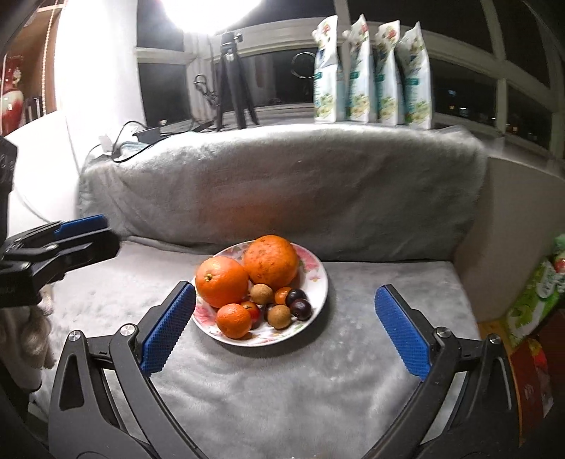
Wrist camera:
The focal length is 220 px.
The depth of the white floral-rimmed ceramic plate @ (314, 282) exceeds that of the spot at pixel (346, 355) by 71 mm.
The small mandarin @ (234, 320) and the spot at pixel (133, 157) differ in depth, and the closer of them is the small mandarin @ (234, 320).
Seen from the camera, the spot at pixel (338, 255) lies at a depth of 316 mm.
